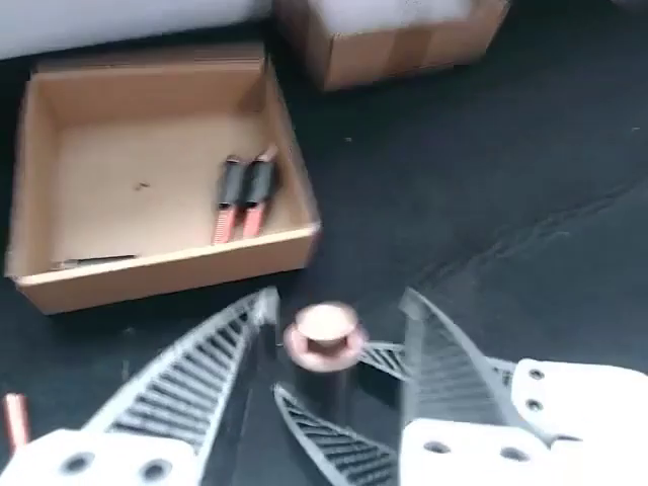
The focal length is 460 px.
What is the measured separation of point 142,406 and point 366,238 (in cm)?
21.7

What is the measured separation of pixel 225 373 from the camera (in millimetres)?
97

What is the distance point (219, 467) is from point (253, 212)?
201mm

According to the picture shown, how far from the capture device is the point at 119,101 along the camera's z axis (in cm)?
30.1

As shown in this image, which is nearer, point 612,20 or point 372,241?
point 372,241

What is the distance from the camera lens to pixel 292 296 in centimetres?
26.5

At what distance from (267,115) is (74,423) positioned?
21.2 centimetres

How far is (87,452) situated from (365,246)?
8.93 inches

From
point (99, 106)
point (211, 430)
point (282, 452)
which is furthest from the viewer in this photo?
point (99, 106)

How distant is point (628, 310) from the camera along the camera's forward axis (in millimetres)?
289

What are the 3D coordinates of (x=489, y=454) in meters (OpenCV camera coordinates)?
(0.028, 0.034, 0.073)

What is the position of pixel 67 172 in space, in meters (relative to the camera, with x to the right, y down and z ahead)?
(-0.152, -0.039, 0.285)

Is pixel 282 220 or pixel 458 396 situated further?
pixel 282 220

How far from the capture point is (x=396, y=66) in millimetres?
370

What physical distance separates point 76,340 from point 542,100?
37.6cm

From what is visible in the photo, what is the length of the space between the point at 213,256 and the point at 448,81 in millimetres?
252

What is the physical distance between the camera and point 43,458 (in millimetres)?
71

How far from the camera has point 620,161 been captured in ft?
1.161

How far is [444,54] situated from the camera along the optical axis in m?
0.381

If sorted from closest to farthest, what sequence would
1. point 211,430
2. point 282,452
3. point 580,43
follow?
point 211,430 → point 282,452 → point 580,43

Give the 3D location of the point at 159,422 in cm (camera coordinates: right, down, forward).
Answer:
(-2.8, 3.4, 8.4)

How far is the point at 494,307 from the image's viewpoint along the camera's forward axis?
0.914 feet

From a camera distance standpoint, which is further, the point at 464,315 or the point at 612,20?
the point at 612,20
